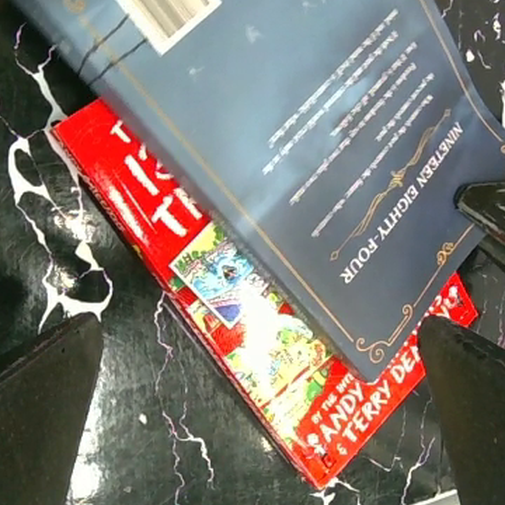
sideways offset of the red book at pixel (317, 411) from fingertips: Right: 23 mm
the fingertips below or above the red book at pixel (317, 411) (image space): Above
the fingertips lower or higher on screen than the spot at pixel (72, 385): Higher
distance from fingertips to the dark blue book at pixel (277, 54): 113 mm
